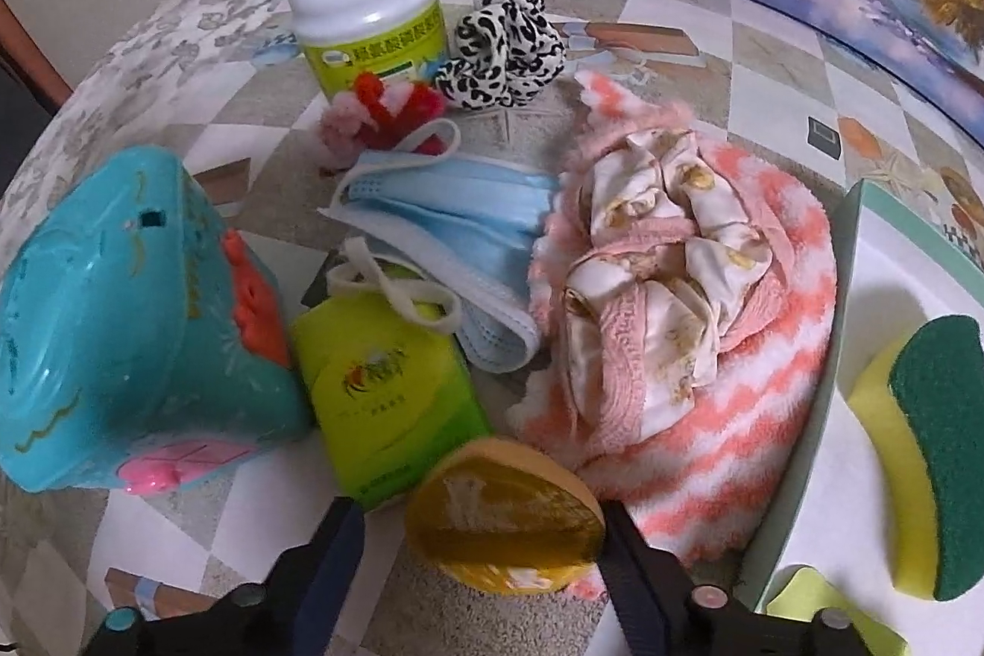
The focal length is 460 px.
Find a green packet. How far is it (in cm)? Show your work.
Location: (384, 389)
Endpoints: (314, 417), (462, 357)
Size in the image = √((462 - 314)² + (417 - 357)²) = 160 px
Actual size ≈ 4.6 cm
Depth = focal length × actual size / size in the image = 460 × 4.6 / 160 = 13.2 cm
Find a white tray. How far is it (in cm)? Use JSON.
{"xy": [839, 441], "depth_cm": 12.2}
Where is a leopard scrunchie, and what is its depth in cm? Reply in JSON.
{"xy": [511, 46], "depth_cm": 13.7}
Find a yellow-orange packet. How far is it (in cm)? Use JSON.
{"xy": [507, 527], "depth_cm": 10.1}
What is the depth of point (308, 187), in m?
0.176
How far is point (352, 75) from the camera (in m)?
0.141
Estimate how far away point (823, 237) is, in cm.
10.4
